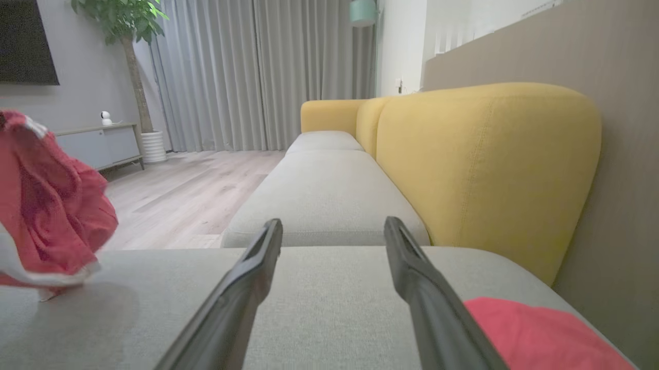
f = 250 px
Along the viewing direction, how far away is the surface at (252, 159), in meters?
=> approximately 3.14 m
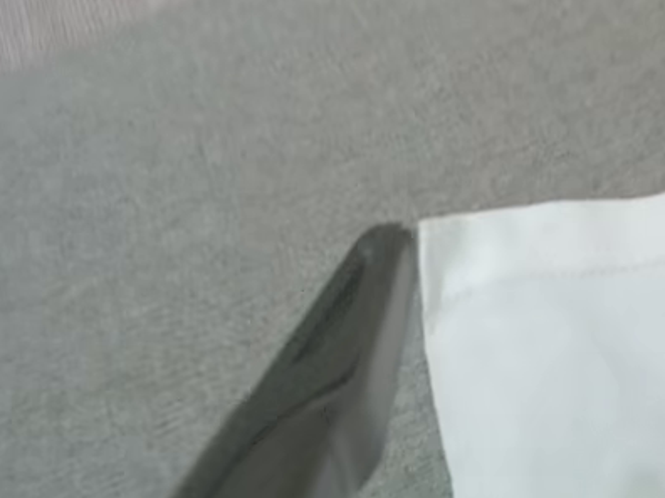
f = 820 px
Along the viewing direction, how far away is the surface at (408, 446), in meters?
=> approximately 0.17 m
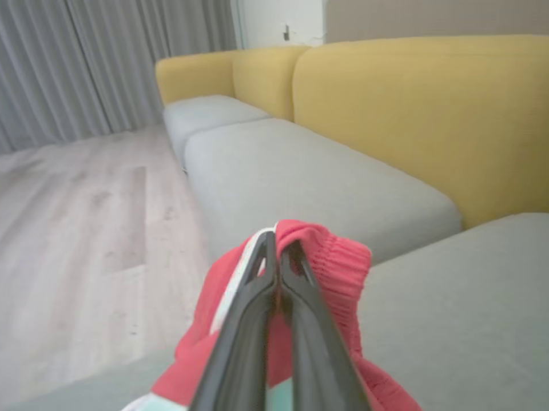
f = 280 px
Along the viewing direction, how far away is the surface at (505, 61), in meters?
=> approximately 0.58 m
